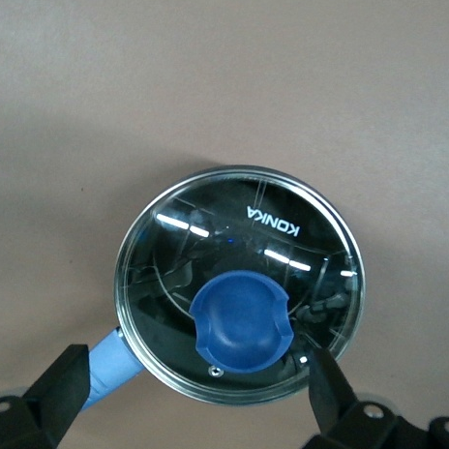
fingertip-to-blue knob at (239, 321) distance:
2 in
